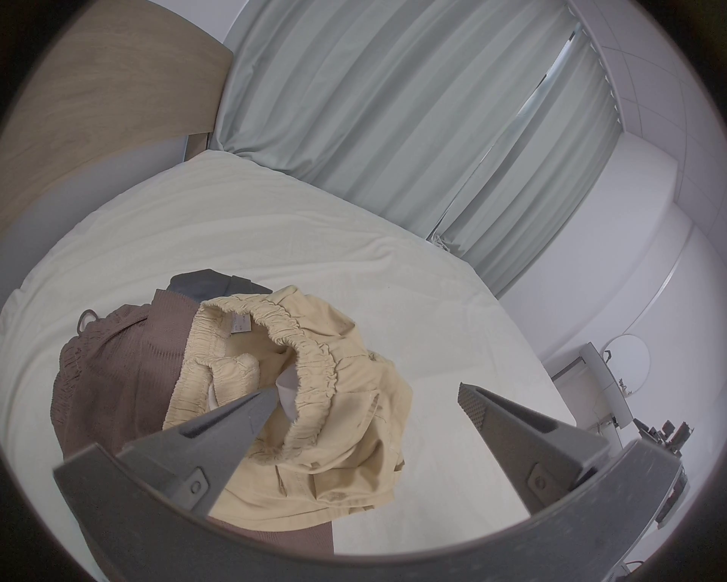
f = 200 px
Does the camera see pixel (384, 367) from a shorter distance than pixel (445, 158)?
Yes.
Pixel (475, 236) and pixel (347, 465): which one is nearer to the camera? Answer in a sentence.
Checking pixel (475, 236) against pixel (347, 465), the one with less depth is pixel (347, 465).
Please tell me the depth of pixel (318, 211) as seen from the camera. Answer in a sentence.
Pixel (318, 211) appears at a camera distance of 695 mm.
